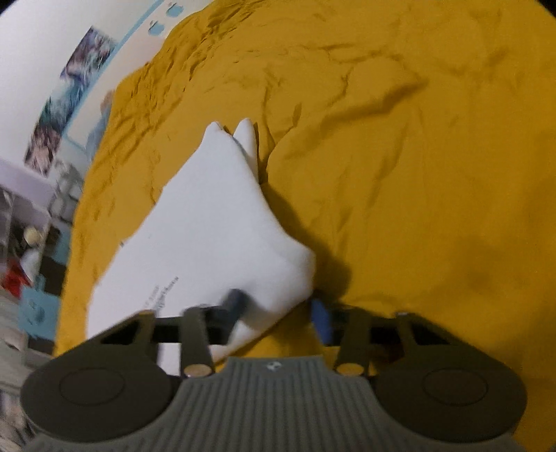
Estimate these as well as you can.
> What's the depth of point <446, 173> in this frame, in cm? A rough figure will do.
~12 centimetres
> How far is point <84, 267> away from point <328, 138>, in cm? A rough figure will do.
~83 centimetres
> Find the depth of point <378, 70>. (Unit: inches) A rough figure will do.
~7 inches
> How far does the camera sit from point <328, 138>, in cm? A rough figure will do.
~20 centimetres
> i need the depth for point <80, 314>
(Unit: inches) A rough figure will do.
~21 inches
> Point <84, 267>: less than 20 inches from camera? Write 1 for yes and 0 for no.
0
